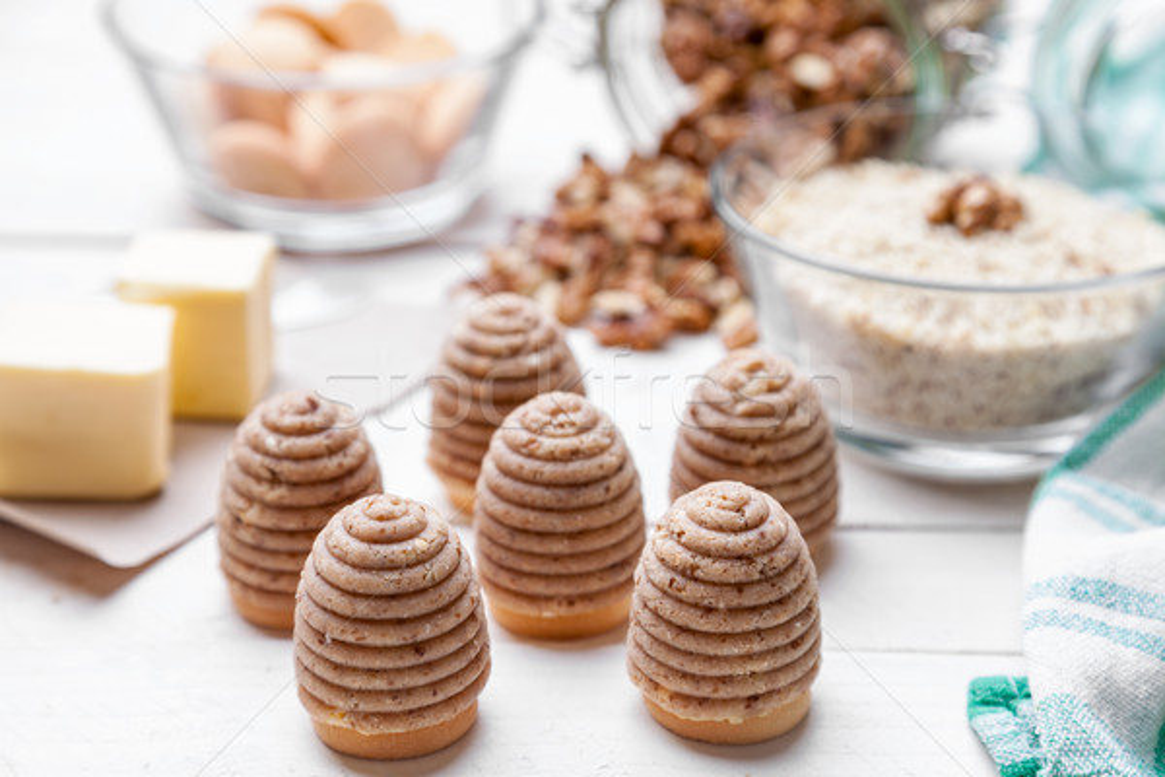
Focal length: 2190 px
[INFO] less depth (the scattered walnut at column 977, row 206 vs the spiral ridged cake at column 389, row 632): The spiral ridged cake
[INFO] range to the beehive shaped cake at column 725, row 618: 42.2 cm
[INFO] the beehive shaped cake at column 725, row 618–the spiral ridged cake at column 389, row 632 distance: 6.5 cm
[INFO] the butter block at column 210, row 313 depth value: 52.2 cm
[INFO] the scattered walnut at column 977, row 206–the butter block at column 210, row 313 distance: 18.7 cm
